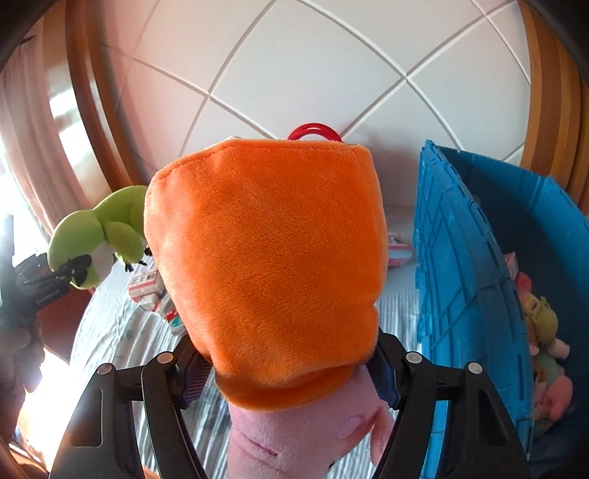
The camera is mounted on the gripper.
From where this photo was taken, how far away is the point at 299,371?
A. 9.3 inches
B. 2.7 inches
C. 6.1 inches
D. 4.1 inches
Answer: B.
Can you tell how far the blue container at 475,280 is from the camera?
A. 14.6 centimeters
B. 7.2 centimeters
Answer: A.
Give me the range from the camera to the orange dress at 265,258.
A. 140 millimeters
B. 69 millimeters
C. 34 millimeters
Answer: B.
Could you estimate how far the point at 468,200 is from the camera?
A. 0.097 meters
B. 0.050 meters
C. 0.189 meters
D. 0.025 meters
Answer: C.
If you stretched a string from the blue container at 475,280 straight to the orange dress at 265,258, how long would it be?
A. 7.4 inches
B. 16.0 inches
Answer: A.
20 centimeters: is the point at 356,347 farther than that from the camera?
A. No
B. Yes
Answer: A.
